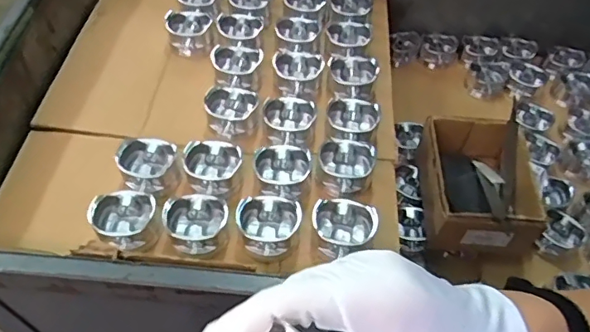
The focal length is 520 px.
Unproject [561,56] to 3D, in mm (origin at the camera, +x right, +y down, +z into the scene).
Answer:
(549, -226, 1065)

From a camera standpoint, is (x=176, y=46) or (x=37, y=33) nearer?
(x=37, y=33)

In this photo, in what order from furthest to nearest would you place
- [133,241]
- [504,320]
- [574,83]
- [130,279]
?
[574,83], [133,241], [130,279], [504,320]

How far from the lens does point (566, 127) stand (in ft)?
3.16

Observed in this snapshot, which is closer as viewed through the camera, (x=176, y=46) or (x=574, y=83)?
(x=176, y=46)

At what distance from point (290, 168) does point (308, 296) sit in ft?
1.48

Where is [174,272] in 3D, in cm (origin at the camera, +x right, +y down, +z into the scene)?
(-11.5, 10.2, 49.4)

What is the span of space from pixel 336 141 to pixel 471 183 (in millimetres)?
268

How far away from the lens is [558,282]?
0.78 m

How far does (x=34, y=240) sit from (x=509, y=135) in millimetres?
707

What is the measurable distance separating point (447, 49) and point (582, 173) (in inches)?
14.32

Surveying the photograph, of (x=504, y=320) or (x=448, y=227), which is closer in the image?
(x=504, y=320)

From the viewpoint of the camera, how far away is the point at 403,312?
9.61 inches

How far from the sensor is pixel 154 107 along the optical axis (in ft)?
2.55

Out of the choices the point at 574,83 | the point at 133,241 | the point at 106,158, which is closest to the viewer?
the point at 133,241

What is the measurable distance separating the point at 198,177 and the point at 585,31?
849 millimetres

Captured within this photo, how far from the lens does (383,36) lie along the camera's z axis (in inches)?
34.80

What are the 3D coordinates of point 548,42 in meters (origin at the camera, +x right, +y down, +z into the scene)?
(0.526, -0.256, 1.074)

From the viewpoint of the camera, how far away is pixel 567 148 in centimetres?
92.2

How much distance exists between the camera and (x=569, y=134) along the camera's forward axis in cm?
94.7

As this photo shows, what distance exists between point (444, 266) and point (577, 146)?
34.8 cm

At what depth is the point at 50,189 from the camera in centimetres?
69.1

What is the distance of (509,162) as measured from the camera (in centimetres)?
82.8
